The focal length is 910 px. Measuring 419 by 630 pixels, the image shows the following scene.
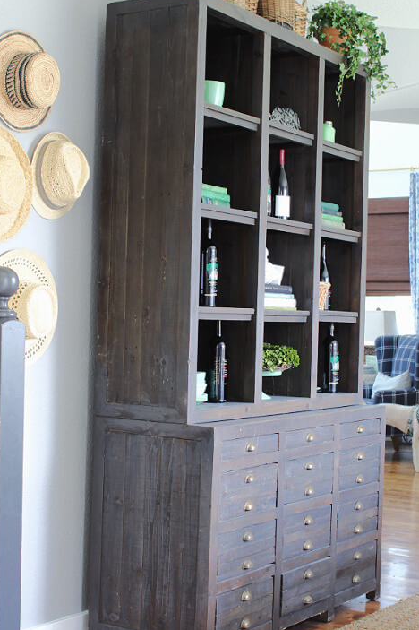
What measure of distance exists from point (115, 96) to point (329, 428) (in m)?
1.55

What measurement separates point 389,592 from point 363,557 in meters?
0.27

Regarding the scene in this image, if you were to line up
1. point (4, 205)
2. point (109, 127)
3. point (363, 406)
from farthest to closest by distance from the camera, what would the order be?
1. point (363, 406)
2. point (109, 127)
3. point (4, 205)

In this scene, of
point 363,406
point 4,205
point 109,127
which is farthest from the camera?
point 363,406

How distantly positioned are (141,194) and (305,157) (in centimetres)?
90

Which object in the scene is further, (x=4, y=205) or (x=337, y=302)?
(x=337, y=302)

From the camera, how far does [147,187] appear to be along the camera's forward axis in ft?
10.4

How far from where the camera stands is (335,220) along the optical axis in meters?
4.03

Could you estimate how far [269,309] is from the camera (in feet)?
11.6

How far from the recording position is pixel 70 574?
10.8 feet

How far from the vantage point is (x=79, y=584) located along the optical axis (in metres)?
3.32

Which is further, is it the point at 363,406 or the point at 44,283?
the point at 363,406

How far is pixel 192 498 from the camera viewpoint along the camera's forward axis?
3.02 meters

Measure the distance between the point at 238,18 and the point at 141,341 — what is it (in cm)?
120

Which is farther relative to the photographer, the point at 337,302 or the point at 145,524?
the point at 337,302

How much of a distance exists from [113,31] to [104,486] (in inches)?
64.4

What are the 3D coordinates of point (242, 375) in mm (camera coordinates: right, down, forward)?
(123, 227, 3427)

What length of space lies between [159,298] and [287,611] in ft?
4.25

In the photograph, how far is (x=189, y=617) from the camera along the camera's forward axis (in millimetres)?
2999

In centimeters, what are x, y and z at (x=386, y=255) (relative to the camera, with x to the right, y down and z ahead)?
(192, -64, 994)

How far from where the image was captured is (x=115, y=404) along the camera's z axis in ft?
10.6

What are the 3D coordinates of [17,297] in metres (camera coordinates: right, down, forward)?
(-0.62, -0.06, 2.93)

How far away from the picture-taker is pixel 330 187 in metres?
4.28
